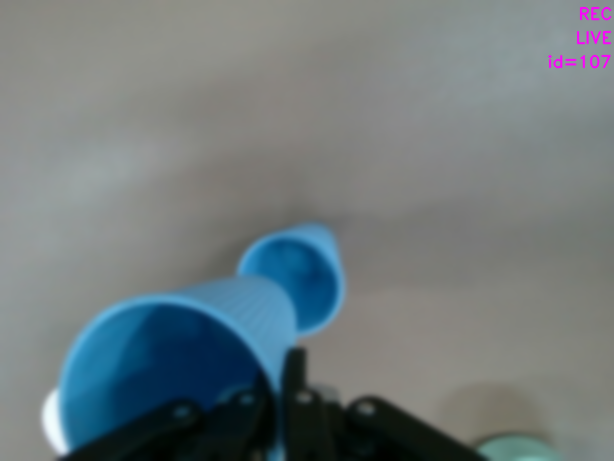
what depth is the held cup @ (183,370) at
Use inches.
7.4 inches.
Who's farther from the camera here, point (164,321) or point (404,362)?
Point (404,362).
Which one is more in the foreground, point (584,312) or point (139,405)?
Point (139,405).
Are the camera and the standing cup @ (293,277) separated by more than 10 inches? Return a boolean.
True
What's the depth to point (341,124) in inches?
13.9 inches.
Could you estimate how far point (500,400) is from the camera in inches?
15.6 inches.
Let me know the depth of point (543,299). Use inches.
14.3 inches.
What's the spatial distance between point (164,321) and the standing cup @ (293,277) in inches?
7.6 inches.
